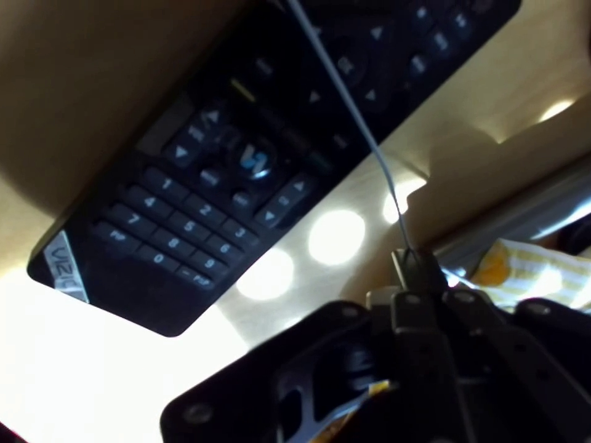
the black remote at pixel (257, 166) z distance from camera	13.9 cm
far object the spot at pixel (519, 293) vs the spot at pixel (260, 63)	the spot at pixel (519, 293)
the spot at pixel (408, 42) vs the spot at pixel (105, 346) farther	the spot at pixel (105, 346)
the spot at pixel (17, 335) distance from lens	18.8 cm
